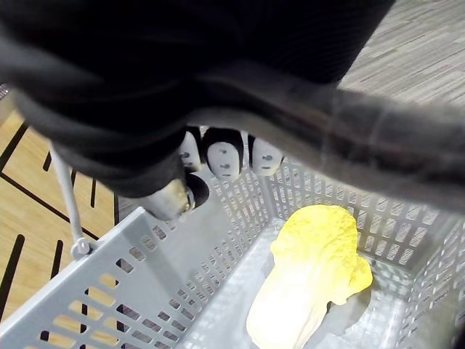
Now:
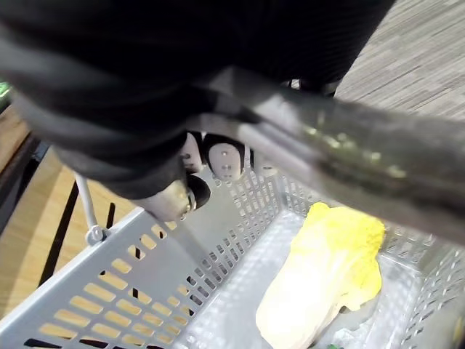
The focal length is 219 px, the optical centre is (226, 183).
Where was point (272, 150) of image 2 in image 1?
moved
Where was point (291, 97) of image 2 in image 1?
moved
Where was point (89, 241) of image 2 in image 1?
moved
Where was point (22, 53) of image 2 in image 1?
on the gripper
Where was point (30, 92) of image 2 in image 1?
on the gripper
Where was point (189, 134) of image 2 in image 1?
on the gripper
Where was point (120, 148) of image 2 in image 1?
on the gripper
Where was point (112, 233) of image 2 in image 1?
moved
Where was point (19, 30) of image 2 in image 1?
on the gripper
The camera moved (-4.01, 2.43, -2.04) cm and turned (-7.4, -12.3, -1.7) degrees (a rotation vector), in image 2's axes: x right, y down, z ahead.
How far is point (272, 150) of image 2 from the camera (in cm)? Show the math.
In image 1: it moved, so can't triangulate
Estimated depth: about 7.2 cm
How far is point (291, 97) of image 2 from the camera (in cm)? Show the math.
In image 1: it moved, so can't triangulate
Estimated depth: about 6.6 cm
